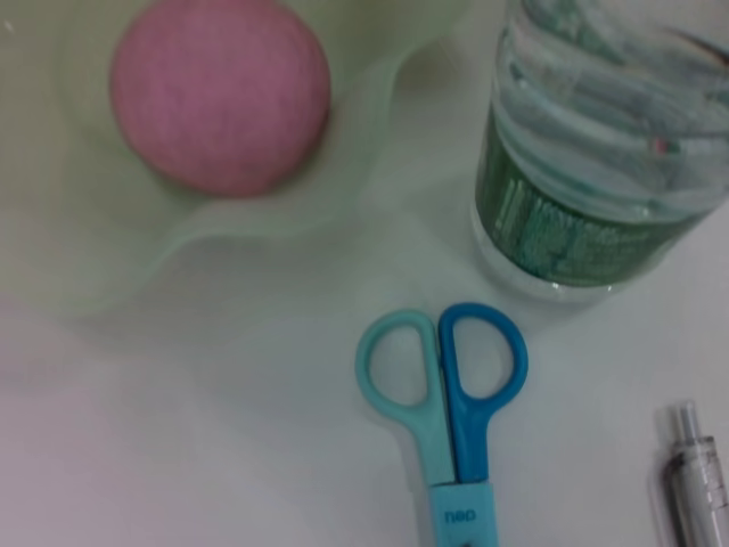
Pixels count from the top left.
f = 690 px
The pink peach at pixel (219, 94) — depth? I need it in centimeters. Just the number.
19.6
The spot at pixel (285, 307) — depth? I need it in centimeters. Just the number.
23.4
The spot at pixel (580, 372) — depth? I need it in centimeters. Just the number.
21.8
